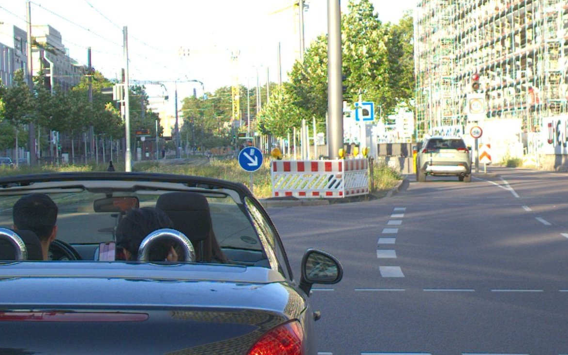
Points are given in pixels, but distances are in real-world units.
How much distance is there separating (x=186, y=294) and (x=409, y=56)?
42.3m

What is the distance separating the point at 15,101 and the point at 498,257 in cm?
5765

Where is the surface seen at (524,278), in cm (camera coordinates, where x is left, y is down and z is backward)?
(-269, 113, -1856)

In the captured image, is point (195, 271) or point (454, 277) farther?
point (454, 277)

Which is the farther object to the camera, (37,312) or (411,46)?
(411,46)

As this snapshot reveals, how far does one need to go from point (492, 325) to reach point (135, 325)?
913cm

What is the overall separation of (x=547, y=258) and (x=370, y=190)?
845 inches

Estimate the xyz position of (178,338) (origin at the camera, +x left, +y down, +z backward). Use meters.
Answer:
(0.32, 0.49, -5.04)

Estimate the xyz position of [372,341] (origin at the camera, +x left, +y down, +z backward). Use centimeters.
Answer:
(-68, 124, -1268)

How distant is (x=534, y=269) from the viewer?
2003 centimetres

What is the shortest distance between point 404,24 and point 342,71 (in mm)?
2221

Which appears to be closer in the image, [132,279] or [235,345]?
[235,345]

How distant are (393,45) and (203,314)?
137 ft

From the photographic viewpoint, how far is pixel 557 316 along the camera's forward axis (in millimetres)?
14580

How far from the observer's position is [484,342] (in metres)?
12.6

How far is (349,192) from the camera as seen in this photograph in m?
41.9

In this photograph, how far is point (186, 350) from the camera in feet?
16.3

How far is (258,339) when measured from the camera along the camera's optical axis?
5.18m

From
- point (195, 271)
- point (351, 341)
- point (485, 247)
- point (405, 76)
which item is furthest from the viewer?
point (405, 76)

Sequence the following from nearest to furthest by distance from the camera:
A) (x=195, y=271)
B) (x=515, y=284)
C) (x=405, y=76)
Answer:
(x=195, y=271)
(x=515, y=284)
(x=405, y=76)

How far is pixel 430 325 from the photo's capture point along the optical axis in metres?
13.9

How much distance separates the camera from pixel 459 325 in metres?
13.7

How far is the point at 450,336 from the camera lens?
13.0 m
